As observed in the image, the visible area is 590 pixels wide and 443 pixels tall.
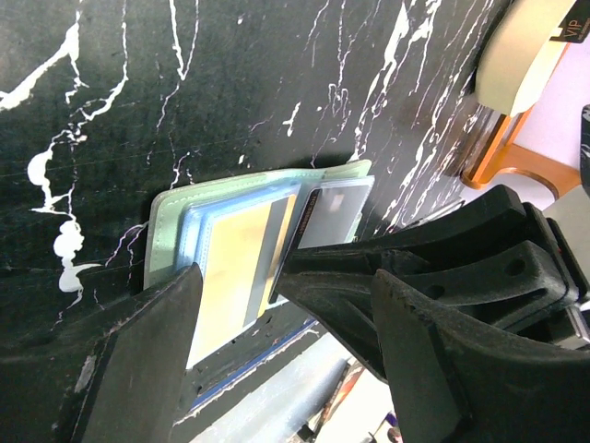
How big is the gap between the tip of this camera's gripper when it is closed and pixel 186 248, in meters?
0.040

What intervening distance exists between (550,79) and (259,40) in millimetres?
661

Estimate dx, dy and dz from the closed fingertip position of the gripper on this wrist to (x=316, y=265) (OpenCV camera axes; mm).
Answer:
(17, 3, 47)

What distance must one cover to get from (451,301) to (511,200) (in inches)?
2.21

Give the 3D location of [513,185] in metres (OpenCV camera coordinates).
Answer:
(0.411, -0.071, 0.652)

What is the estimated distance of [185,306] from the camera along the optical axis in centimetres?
12.5

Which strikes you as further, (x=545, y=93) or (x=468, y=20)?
(x=545, y=93)

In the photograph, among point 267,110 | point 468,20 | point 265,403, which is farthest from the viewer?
point 265,403

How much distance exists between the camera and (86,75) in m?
0.089

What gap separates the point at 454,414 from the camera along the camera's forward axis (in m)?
0.070

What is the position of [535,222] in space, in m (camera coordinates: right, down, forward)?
(0.110, -0.001, 0.159)

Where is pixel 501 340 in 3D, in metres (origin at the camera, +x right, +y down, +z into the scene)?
(0.043, 0.023, 0.072)

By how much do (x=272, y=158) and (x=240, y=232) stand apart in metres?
0.037

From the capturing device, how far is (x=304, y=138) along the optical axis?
0.178m

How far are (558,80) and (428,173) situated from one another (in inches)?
14.81

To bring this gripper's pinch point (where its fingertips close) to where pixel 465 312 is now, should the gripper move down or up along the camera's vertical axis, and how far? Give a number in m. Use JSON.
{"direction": "down", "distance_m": 0.018}

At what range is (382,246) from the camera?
18.8 centimetres

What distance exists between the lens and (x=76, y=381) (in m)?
0.062

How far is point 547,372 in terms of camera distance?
0.046m

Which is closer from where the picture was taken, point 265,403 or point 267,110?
point 267,110

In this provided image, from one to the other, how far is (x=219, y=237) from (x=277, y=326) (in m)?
0.173

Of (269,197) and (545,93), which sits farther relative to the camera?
(545,93)

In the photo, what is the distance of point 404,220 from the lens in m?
0.440

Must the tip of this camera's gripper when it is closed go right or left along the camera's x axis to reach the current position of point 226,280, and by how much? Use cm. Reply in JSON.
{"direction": "left", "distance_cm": 2.7}

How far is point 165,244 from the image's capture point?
5.28 inches

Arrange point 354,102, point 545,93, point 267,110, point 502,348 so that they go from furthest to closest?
point 545,93 > point 354,102 > point 267,110 > point 502,348

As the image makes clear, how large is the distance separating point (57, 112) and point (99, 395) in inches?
2.63
